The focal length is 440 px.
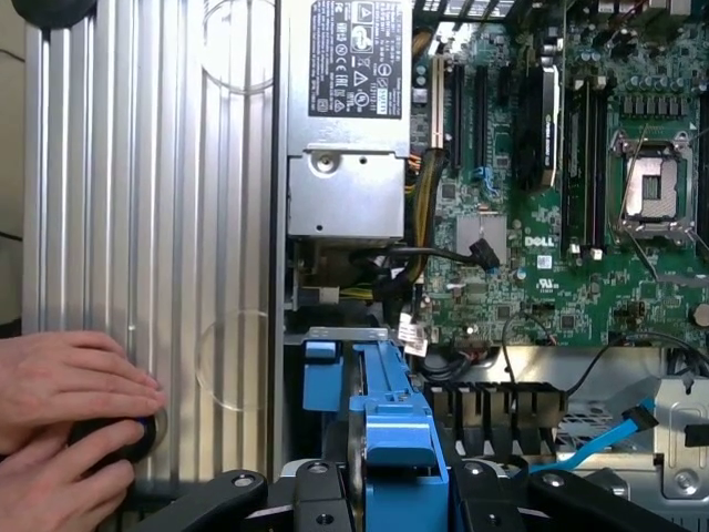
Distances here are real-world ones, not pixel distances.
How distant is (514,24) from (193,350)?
1.356 ft

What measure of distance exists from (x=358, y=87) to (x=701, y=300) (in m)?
0.38

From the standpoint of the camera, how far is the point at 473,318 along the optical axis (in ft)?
1.27

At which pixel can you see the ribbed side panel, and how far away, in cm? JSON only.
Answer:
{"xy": [145, 222], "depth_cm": 40.4}

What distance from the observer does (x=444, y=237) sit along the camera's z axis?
38.5cm

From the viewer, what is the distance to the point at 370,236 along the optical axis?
238 mm

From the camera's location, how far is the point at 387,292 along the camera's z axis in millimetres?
317

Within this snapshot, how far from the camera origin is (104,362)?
1.179 feet

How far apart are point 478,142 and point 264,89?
0.661 feet

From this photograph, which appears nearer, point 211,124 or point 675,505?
point 675,505

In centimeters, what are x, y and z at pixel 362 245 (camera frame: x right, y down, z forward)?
(0.6, -1.7, 28.5)

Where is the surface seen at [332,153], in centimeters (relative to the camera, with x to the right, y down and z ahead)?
(-1.1, -6.4, 23.6)

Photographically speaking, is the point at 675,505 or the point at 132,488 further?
the point at 132,488

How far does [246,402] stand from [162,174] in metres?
0.23

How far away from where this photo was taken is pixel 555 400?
0.31m

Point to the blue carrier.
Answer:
[404,444]

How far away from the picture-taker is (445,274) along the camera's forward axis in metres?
0.39

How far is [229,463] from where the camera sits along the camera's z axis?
40.7 cm
